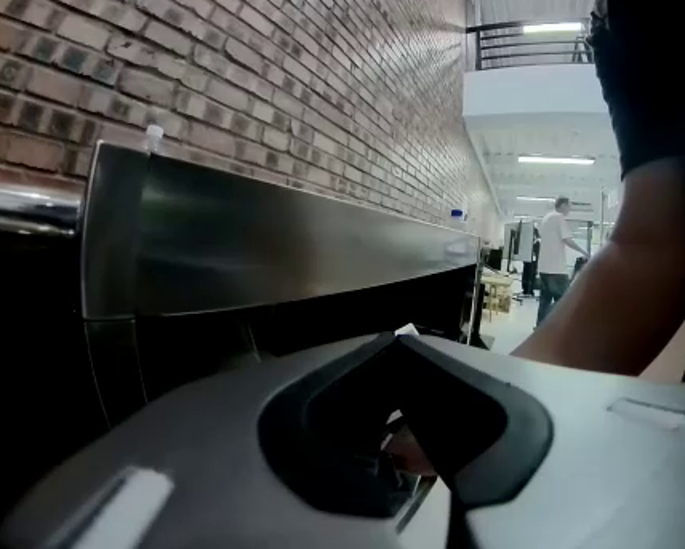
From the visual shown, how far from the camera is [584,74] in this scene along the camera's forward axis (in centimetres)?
108.8

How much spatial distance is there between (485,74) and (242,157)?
9.288 ft

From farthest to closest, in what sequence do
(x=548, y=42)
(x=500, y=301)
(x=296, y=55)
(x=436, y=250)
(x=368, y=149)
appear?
(x=500, y=301), (x=548, y=42), (x=368, y=149), (x=296, y=55), (x=436, y=250)

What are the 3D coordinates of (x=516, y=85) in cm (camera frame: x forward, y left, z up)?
(158.0, -174.5, 190.6)

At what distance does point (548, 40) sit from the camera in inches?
52.49

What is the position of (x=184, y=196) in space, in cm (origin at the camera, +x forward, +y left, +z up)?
(10.9, 7.9, 3.5)

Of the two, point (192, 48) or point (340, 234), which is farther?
point (192, 48)

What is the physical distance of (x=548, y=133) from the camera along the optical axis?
1873 millimetres

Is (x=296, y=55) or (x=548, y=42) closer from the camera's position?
(x=296, y=55)

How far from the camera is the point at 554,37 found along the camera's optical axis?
1.269m

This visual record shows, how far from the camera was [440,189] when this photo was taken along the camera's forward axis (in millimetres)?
1805

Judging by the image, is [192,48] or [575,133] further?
[575,133]

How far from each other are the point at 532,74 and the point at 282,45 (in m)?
2.676

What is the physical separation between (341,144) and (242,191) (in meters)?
0.821

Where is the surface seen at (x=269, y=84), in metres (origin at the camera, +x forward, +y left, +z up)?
(0.548, 0.230, 0.512)

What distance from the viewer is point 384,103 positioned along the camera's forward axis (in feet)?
3.162

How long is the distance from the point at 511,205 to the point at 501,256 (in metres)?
1.281

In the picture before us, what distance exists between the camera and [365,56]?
2.568 feet

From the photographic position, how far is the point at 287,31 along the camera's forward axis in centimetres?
51.1

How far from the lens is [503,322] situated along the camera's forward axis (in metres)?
3.153

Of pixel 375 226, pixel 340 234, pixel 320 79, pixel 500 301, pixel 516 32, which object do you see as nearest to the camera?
pixel 340 234

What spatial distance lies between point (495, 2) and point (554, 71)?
2429 mm

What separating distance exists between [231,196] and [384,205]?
1104 millimetres
